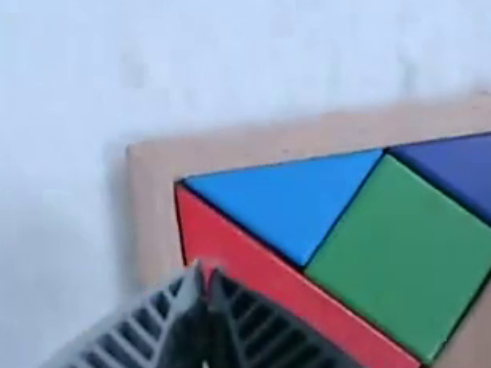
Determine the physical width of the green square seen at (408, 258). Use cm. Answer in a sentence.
The true width of the green square seen at (408, 258) is 3.4 centimetres.

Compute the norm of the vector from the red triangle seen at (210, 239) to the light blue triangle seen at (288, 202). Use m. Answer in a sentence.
Measured in 3D, the distance from the red triangle seen at (210, 239) to the light blue triangle seen at (288, 202) is 0.019 metres.

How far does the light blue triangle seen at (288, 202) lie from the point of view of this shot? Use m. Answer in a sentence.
The distance from the camera to the light blue triangle seen at (288, 202) is 0.161 metres.

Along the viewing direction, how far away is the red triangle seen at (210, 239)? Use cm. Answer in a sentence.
Measured from the camera, the red triangle seen at (210, 239) is 15.8 centimetres away.

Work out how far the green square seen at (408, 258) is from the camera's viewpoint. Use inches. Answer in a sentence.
The depth of the green square seen at (408, 258) is 6.3 inches.

